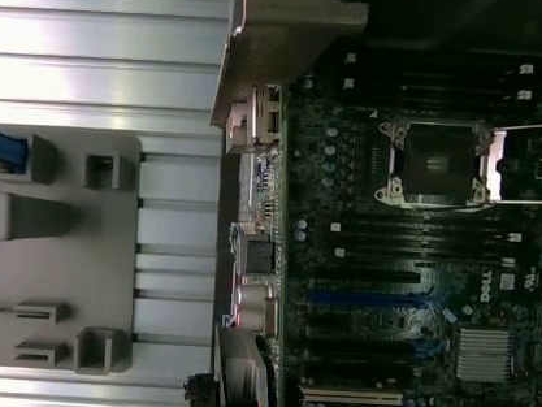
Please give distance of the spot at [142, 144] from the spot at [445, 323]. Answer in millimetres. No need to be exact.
300 millimetres

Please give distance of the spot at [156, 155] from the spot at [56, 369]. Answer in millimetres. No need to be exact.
211 millimetres

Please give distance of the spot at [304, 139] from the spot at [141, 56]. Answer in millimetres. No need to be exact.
158 millimetres

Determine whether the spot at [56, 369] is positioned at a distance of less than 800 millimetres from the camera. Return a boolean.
true

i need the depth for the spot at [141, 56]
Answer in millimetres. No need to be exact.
443 millimetres

